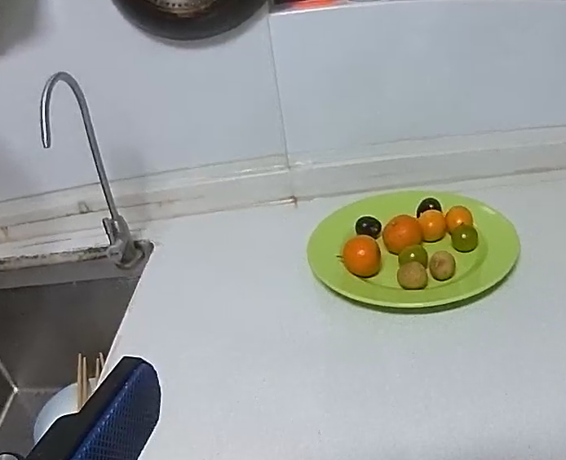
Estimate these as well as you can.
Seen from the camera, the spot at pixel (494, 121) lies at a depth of 24.3 inches.
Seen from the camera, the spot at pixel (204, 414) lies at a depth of 14.6 inches.
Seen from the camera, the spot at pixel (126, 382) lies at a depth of 4.1 inches.
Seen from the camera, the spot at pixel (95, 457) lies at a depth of 3.3 inches.
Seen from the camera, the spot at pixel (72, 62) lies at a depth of 23.4 inches.
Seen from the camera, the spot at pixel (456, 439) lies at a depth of 12.1 inches.
